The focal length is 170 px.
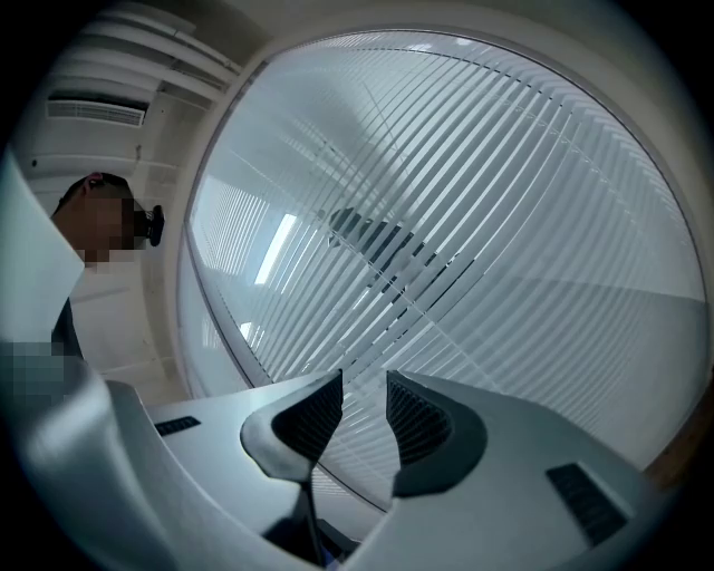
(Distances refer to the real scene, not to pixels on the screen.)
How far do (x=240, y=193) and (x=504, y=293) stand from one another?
2.174ft

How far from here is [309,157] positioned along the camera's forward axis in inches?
11.57

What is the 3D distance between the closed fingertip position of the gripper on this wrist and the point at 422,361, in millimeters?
182

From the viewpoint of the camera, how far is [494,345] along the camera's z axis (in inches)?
7.66

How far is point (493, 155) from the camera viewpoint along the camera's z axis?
6.48 inches

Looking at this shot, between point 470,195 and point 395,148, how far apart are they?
5.43 inches

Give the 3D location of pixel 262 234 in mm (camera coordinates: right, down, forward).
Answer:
(-240, -122, 371)

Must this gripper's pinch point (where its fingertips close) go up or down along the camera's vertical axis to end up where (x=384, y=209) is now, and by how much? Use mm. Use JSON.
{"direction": "up", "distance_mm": 169}

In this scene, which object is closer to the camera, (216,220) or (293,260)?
(293,260)

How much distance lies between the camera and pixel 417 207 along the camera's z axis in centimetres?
22.3

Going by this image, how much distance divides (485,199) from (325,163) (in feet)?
0.93

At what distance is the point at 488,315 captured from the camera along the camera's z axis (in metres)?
0.20

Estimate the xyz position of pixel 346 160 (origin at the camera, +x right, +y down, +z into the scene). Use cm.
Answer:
(-2.6, -22.3, 26.1)

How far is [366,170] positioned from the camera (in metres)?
0.25

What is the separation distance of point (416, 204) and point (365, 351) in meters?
0.25

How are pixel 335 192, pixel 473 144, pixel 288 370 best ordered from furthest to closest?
1. pixel 288 370
2. pixel 335 192
3. pixel 473 144

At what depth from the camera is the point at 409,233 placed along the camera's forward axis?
0.23 metres

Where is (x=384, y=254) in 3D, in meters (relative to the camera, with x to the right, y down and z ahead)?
(0.036, -0.045, 0.251)

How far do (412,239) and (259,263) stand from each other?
0.36 m

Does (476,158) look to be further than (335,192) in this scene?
No

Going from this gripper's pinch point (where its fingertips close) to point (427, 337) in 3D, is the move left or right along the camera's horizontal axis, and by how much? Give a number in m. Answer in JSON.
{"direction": "right", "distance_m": 0.107}

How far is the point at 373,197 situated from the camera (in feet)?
0.83

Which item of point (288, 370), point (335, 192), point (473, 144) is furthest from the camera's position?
point (288, 370)

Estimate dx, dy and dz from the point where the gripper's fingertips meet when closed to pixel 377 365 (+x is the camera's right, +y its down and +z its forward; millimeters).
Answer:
(36, 87, 168)

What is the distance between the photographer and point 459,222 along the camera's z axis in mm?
201

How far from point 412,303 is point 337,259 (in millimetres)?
145
